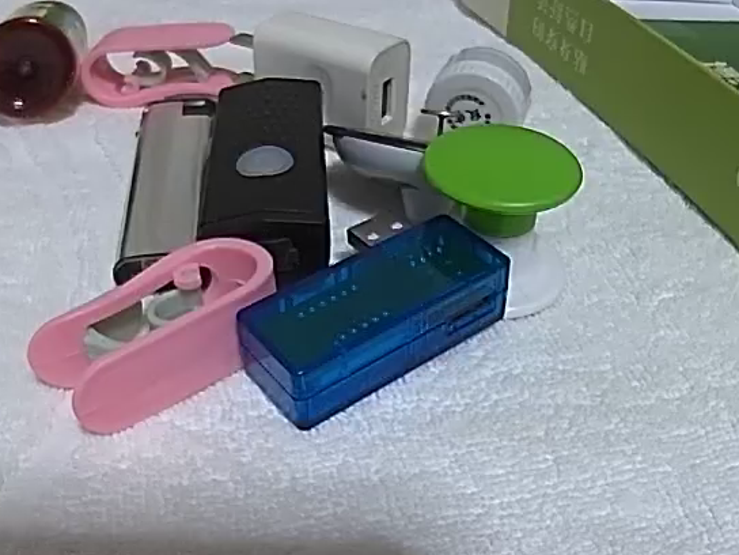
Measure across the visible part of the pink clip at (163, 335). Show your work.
Physical size ≈ 2.6 cm
Edge pixels: (131, 278), (196, 393)
Apparent size = sqrt((196 - 131)^2 + (393 - 278)^2) = 132 px
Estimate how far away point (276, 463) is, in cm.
14.7
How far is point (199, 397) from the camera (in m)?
0.16
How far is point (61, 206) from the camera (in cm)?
20.2
